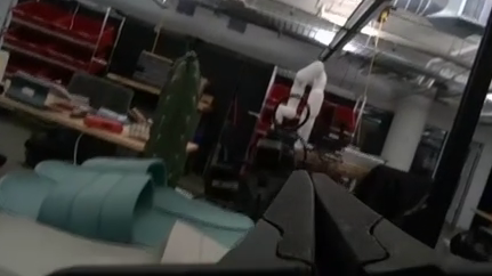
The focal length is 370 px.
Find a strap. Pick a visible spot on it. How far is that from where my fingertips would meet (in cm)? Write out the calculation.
Where the fingertips would meet: at (310, 193), depth ≈ 11.0 cm
Strap: at (87, 207), depth ≈ 31.1 cm
Ahead = object depth − fingertip depth = 31.1 − 11.0 = 20.1 cm
Right of the fingertips ≈ -17.0 cm
Down from the fingertips ≈ 4.7 cm
Total distance = √(ahead² + right² + down²) = √(20.1² + (-17.0)² + 4.7²) = 26.7 cm
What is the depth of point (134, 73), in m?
4.966
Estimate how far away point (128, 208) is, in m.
0.321
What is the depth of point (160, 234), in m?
0.348
